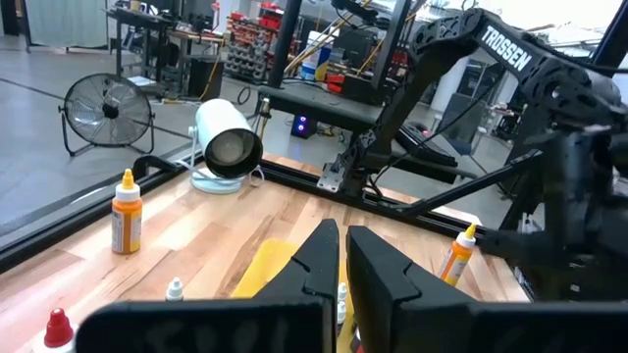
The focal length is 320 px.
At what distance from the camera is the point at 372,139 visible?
2.102ft

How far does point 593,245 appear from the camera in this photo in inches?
11.52

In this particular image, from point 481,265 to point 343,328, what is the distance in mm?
374

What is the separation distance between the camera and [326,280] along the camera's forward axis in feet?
0.209

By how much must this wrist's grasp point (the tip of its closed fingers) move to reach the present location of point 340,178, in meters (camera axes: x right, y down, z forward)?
(0.044, -0.020, 0.605)

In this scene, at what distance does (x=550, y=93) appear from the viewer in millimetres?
344

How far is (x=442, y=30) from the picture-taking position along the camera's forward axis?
49.8 centimetres

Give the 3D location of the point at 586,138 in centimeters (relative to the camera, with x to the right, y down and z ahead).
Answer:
(26.7, -4.0, 31.1)

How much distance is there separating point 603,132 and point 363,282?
357 millimetres

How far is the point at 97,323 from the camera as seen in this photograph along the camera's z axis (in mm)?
34

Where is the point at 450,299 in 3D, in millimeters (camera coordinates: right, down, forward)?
(24, 22, 57)

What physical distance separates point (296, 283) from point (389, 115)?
0.578 metres

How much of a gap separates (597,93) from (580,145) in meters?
0.058

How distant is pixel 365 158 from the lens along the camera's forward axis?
0.660 metres

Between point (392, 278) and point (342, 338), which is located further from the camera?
point (342, 338)

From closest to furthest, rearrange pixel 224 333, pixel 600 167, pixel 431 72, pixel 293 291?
pixel 224 333, pixel 293 291, pixel 600 167, pixel 431 72

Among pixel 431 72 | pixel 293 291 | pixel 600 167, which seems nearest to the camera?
pixel 293 291

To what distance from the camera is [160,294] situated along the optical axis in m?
0.401

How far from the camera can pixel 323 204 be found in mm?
726

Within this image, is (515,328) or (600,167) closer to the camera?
(515,328)

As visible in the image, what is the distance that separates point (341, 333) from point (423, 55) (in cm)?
44.1

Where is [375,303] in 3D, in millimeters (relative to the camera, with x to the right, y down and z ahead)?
(13, 28, 71)

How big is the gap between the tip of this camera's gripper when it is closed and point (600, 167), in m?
0.326

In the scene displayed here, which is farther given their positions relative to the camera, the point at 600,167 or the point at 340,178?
the point at 340,178

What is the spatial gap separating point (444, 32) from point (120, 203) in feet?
1.760

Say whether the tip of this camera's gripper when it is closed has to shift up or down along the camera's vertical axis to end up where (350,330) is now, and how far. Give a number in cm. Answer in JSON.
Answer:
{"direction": "down", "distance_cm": 17.8}

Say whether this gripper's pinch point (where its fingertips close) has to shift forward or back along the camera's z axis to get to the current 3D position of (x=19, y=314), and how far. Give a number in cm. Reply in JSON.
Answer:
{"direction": "forward", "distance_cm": 22.0}
